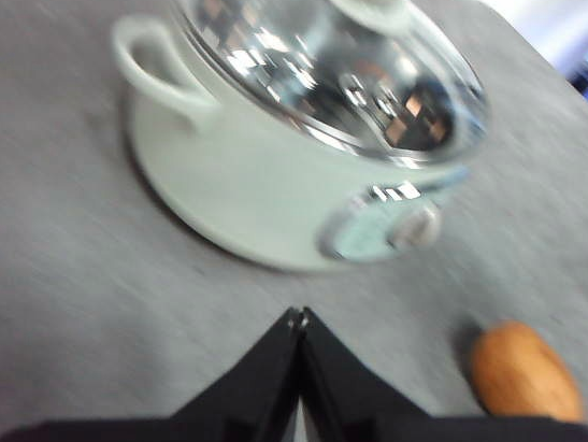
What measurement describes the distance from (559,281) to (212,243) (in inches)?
14.64

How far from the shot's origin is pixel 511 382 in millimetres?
340

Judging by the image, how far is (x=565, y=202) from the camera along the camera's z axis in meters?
0.622

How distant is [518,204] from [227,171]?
1.355ft

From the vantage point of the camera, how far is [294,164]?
0.893 feet

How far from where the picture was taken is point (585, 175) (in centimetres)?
69.3

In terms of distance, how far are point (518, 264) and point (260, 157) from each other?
344 mm

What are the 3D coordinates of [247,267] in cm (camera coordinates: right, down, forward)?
(-3.4, 3.4, 35.8)

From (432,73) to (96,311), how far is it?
0.317 m

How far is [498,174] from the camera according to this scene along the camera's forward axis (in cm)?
59.6

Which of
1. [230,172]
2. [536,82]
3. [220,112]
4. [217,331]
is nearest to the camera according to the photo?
[220,112]

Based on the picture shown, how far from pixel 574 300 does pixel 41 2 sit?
1.935 feet

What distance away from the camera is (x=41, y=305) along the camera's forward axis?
11.13 inches

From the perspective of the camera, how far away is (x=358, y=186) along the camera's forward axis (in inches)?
11.11

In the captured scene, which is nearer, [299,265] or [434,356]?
[299,265]

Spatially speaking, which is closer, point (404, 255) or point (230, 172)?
point (230, 172)

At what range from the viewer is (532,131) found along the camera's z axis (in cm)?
71.3

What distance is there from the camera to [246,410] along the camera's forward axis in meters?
0.080

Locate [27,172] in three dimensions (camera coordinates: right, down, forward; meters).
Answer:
(-0.180, -0.033, 0.333)

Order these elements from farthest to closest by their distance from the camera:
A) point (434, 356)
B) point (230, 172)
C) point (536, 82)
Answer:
point (536, 82), point (434, 356), point (230, 172)

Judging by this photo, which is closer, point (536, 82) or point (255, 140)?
point (255, 140)

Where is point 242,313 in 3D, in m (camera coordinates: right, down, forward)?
(-0.035, 0.063, 0.333)

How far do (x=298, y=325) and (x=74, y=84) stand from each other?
0.364 meters
